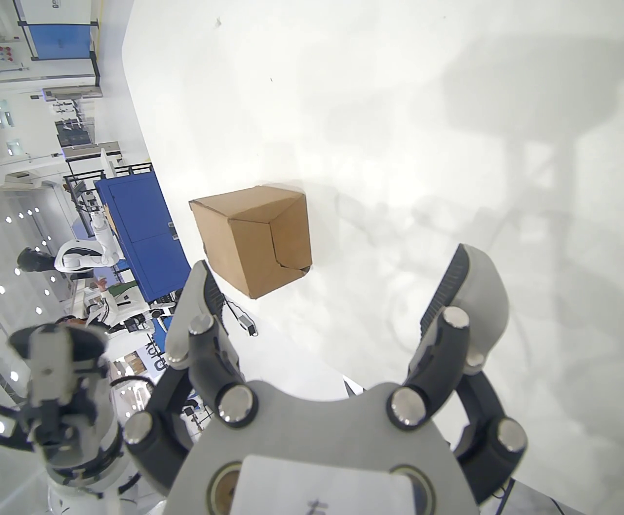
Query: In the actual world, the spot at (360, 268) is how far from the spot at (478, 371)? Give it in centimetres. Roughly is fine.
Result: 13 cm
Query: What depth does the camera see the spot at (528, 60) at? Give it in centimetres. Roughly is fine.
Result: 10 cm
Query: Next, the distance between the spot at (416, 39) and the spot at (441, 63). Give it in centimetres. Roughly is fine.
Result: 2 cm
Query: Okay, the spot at (441, 63) versus the spot at (478, 371): which one's closer to the camera?
Result: The spot at (478, 371)
Query: How far into the scene is the spot at (416, 39), counting from the camera? Give it in centimetres. Roughly is fine.
Result: 12 cm
Query: Tell me: the spot at (205, 297) or the spot at (360, 268), which is nearer the camera?
Result: The spot at (205, 297)
Query: Distance of the spot at (405, 52) from camera < 7 cm?
Result: No
Query: What is the distance between the spot at (405, 52) and the spot at (205, 297), measured point to point? Give it in centimetres. Roughly is fine.
Result: 16 cm
